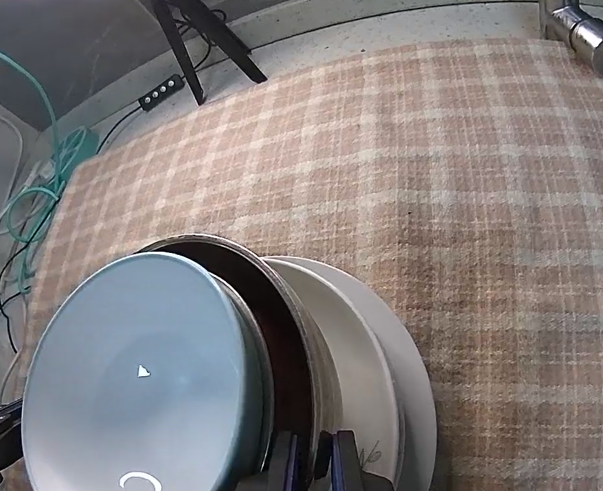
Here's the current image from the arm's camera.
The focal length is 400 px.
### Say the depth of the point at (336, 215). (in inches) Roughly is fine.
roughly 10 inches

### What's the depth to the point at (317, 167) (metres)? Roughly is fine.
roughly 0.29 metres

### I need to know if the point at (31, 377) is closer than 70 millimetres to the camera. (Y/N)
N

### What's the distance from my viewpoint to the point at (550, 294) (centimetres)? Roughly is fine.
roughly 19 centimetres

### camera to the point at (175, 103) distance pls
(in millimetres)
roughly 505 millimetres

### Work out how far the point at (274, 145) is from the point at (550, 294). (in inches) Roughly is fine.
roughly 9 inches

